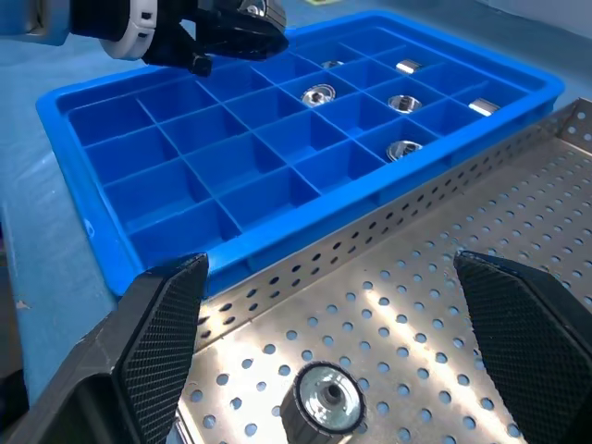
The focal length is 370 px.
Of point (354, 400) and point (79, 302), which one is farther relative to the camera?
point (79, 302)

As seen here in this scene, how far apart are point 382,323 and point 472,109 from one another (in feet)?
0.782

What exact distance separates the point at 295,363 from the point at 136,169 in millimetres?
212

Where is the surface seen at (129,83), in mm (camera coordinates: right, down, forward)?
(-141, -122, 324)

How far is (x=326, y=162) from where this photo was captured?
30.7 centimetres

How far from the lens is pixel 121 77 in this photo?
32.1 centimetres

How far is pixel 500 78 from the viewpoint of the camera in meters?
0.378

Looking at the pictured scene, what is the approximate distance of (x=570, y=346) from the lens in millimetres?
62

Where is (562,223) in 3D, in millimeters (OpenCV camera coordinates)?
(236, 2, 312)

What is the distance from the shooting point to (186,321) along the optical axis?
85 millimetres

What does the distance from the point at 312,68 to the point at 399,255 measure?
0.796 ft

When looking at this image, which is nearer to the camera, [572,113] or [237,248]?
[237,248]

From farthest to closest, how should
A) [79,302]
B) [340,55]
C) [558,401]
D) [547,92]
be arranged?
[340,55]
[547,92]
[79,302]
[558,401]

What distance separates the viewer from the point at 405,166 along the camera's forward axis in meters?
0.261

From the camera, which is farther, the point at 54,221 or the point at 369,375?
the point at 54,221

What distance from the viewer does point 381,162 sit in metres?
0.289

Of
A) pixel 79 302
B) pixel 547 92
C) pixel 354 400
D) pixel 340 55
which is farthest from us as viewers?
pixel 340 55

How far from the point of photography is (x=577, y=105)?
0.379 meters

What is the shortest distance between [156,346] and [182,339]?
1.2 cm

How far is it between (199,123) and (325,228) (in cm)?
16.7

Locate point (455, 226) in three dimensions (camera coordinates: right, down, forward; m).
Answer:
(0.141, 0.005, 0.309)

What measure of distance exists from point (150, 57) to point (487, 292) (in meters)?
0.250

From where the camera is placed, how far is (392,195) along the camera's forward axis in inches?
10.34
